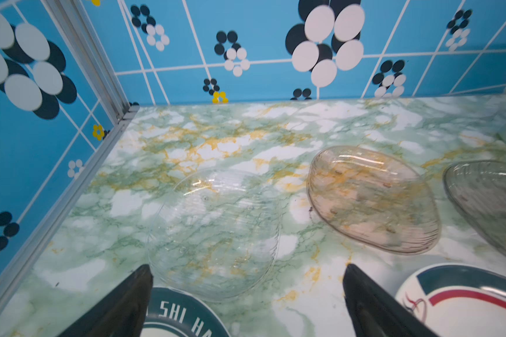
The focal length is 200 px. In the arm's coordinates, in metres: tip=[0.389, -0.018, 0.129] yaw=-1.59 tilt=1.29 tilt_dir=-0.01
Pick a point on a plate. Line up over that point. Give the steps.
Plate: at (458, 297)
Going straight down, the gripper lands at: (247, 326)
Gap right in the picture ≈ 0.196 m
Gap up in the picture ≈ 0.018 m
Picture right, in the arm's axes = (cos(yaw), sin(yaw)) = (cos(-1.59), sin(-1.59)) = (-0.019, -1.000)
Picture up, in the arm's axes = (-sin(yaw), cos(yaw)) = (1.000, -0.019)
Move = gap right × picture right + gap up × picture up = 0.196 × (-0.019, -1.000) + 0.018 × (1.000, -0.019) = (0.014, -0.196) m
Goal = tip + move = (0.389, -0.018) + (0.014, -0.196) = (0.403, -0.214) m
Distance to move = √(0.014² + (-0.196)²) = 0.196 m
Lined up already (within 0.02 m)? 0.196 ≥ 0.02, so no
